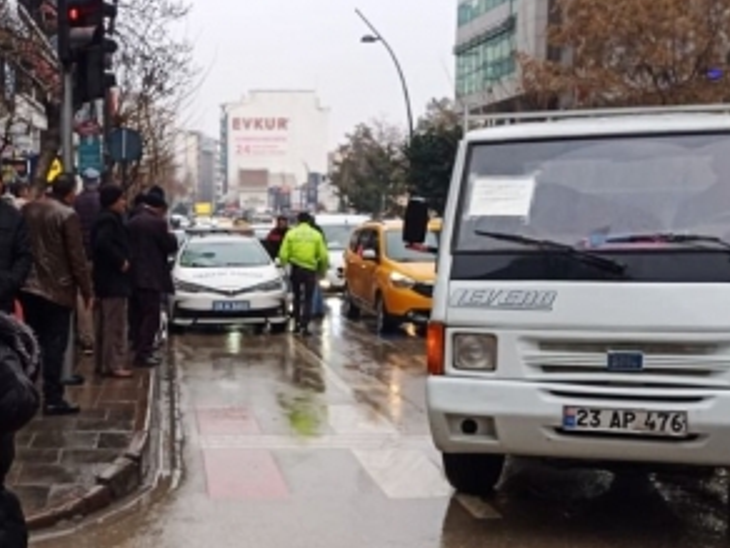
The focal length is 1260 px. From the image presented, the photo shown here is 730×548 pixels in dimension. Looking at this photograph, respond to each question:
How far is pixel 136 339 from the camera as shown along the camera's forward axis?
13.6m

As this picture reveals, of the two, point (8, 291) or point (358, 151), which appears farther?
point (358, 151)

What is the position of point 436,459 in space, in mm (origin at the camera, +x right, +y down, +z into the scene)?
(494, 1297, 8902)

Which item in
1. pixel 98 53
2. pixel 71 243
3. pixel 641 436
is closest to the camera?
pixel 641 436

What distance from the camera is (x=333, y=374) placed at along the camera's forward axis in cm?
1361

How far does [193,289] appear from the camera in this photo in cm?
1747

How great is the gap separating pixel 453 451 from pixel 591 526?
0.86m

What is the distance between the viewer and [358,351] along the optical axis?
627 inches

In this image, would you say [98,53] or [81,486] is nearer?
[81,486]

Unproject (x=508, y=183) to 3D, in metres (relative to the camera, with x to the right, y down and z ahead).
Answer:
(0.79, -0.49, 7.20)

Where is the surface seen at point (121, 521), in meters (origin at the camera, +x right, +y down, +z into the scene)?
(-1.37, 1.40, 6.98)

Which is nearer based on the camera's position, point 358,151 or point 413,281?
point 413,281

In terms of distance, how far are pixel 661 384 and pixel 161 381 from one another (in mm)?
7126

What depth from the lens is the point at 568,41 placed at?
28.8 meters

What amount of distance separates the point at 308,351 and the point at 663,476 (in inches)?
305

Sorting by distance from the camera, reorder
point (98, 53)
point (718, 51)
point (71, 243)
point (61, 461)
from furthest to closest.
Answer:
point (718, 51) → point (98, 53) → point (71, 243) → point (61, 461)

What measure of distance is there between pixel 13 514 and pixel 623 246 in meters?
4.29

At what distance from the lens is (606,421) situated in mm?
6483

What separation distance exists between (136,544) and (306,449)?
2857 millimetres

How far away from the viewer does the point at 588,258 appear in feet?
21.7

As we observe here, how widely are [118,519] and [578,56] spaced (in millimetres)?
23062

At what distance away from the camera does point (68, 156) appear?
39.4ft

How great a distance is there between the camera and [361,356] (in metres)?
15.3
